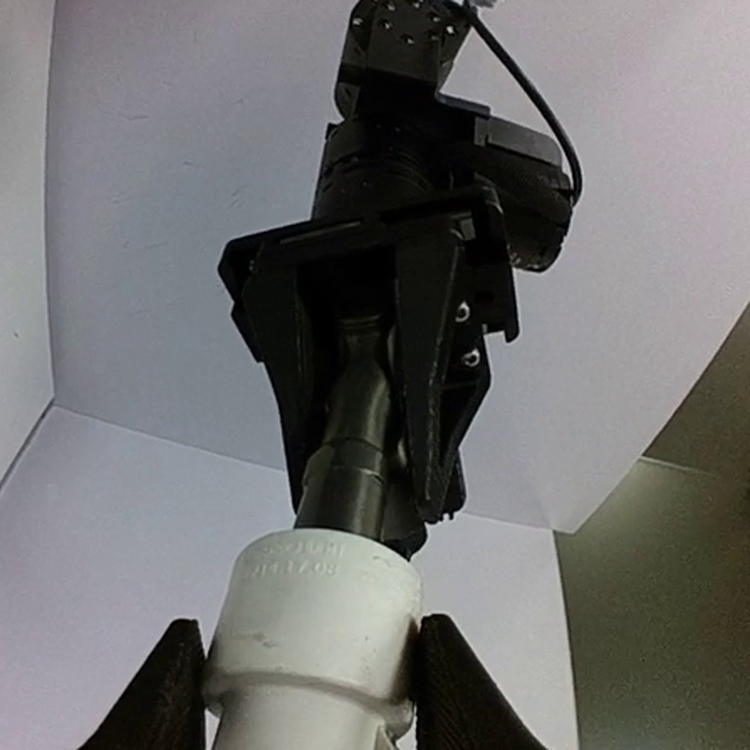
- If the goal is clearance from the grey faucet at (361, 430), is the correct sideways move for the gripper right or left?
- Left.
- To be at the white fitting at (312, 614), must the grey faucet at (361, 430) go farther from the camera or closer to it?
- Closer.
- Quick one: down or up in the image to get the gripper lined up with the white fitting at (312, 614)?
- Up.
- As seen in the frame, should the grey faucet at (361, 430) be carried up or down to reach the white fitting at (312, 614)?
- Down.
